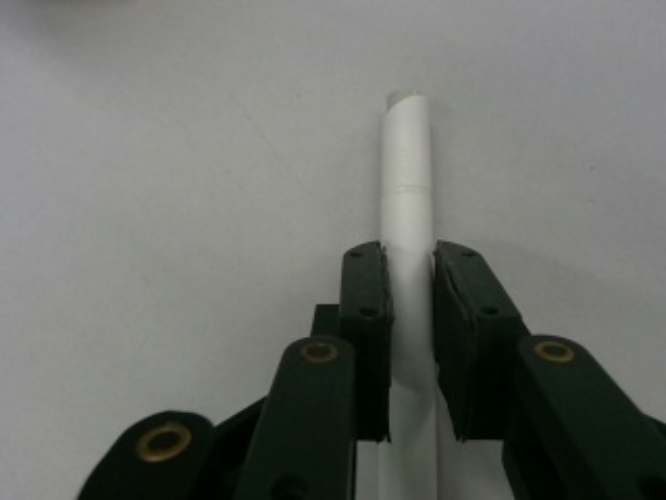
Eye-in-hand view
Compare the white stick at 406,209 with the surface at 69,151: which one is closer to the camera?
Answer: The white stick at 406,209 is closer to the camera.
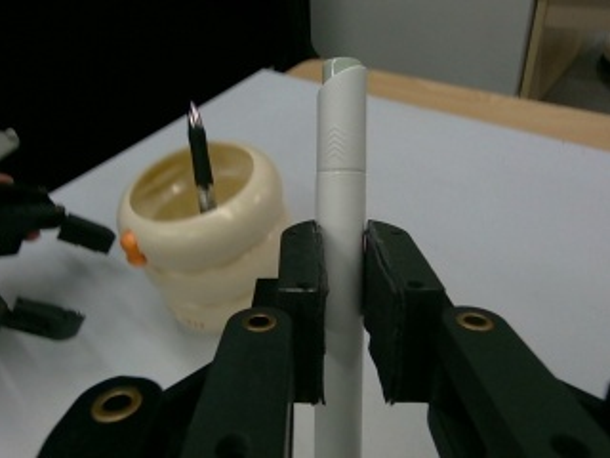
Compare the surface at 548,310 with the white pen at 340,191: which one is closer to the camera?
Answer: The white pen at 340,191 is closer to the camera.
